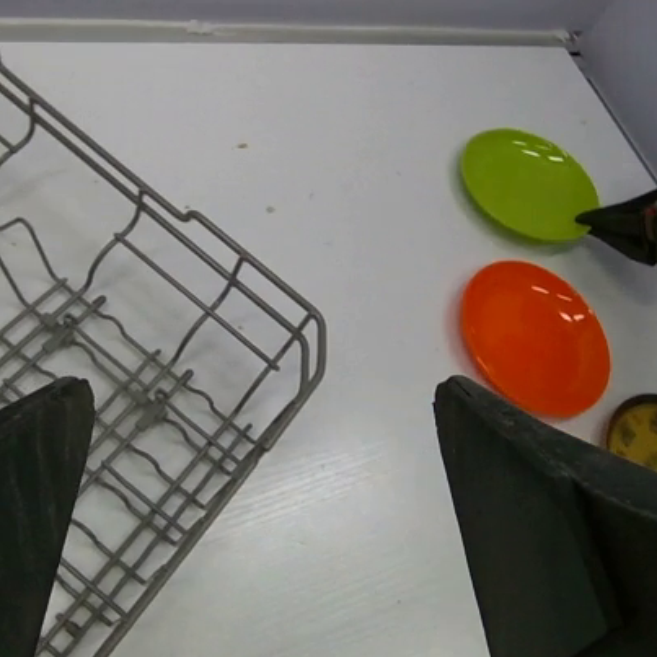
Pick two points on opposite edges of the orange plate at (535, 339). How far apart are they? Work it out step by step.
Physical size ≈ 14.8 cm
Edges: (473, 277), (595, 400)
Size in pixels = √((595 - 473)² + (400 - 277)²) = 173 px
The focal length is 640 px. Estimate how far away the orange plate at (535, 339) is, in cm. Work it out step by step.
Distance = focal length × physical size / size in pixels = 640 × 14.8 / 173 = 54.8 cm
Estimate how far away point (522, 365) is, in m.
0.55
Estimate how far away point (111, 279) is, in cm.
47.1
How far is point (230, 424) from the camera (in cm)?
44.5
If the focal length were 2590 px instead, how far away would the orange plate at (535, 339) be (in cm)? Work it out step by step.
Distance = focal length × physical size / size in pixels = 2590 × 14.8 / 173 = 221.6 cm
